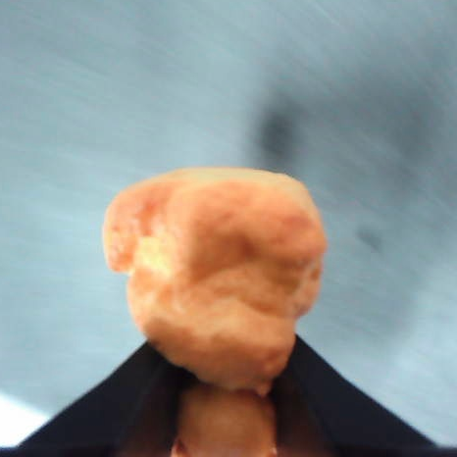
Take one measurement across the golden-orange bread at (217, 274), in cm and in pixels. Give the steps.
Physical size ≈ 4.4 cm
Edge pixels: (105, 254), (317, 292)
Apparent size = √((317 - 105)² + (292 - 254)²) = 215 px
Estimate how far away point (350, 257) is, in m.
0.17
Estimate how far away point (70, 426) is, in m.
0.07
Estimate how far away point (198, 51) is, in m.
0.17
